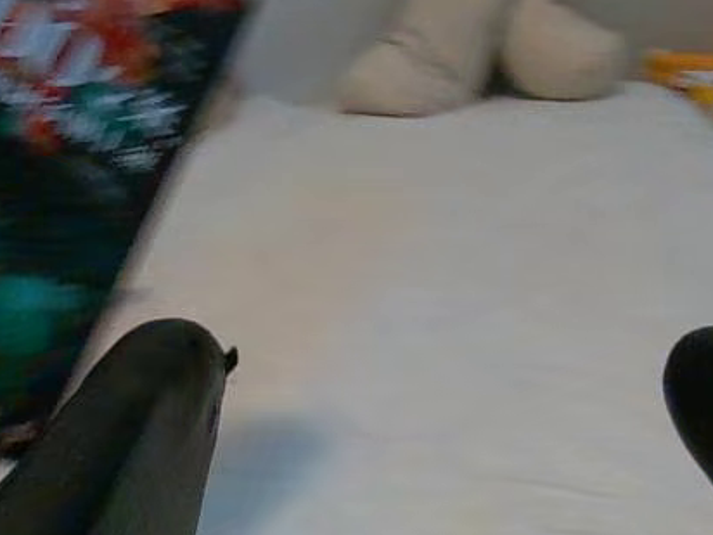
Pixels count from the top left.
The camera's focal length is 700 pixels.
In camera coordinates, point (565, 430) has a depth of 38.0 cm.
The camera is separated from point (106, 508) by 6.3 cm.
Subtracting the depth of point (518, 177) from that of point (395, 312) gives -27.3 cm.
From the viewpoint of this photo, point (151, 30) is 27.0 cm away.
